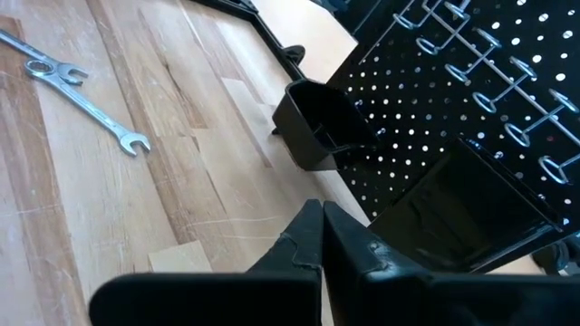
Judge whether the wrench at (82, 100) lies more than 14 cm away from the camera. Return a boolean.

True

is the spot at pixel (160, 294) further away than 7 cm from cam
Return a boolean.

False

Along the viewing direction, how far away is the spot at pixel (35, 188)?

About 20.7 cm.

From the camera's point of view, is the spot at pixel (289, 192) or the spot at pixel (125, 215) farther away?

The spot at pixel (289, 192).

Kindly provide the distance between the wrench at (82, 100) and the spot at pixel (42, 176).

About 9.2 cm.

